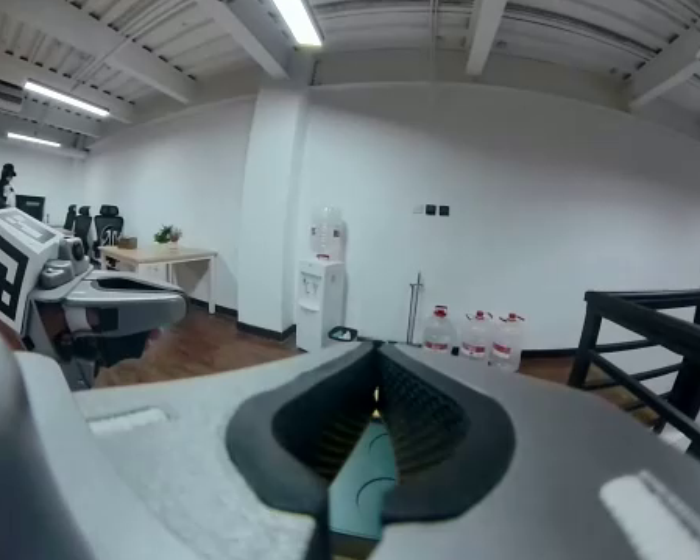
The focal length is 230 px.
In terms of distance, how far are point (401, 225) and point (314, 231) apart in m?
0.753

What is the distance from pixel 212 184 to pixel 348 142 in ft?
5.409

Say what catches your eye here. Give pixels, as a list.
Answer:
- box (362, 482)

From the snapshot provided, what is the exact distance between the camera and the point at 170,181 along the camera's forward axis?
2.566 m

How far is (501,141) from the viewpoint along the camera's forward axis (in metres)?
1.551

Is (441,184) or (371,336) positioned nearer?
(441,184)

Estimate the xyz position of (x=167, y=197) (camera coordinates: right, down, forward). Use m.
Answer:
(-2.459, -0.981, 2.625)

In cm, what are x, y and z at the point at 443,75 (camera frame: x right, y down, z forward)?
(80.8, -178.6, 148.3)

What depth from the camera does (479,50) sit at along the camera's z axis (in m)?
1.093

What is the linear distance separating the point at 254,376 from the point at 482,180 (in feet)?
7.092

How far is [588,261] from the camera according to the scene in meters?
1.551

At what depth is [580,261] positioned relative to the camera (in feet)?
5.167

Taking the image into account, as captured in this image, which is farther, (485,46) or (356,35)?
(356,35)

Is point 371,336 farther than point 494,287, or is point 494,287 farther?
point 371,336

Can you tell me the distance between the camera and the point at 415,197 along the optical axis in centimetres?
187.7

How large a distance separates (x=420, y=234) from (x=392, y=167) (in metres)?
0.647

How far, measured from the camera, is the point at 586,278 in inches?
62.47

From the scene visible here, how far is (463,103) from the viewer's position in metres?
1.549
